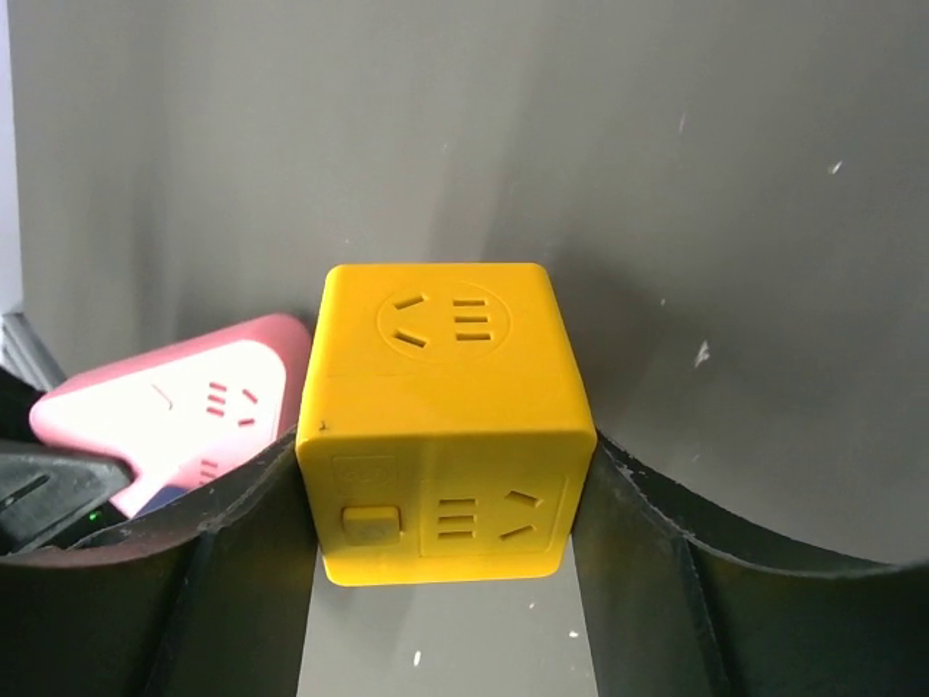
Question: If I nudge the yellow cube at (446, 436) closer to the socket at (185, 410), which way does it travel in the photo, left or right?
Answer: left

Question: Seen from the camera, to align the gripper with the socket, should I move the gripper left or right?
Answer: left

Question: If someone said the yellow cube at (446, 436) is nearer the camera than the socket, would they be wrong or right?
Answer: right

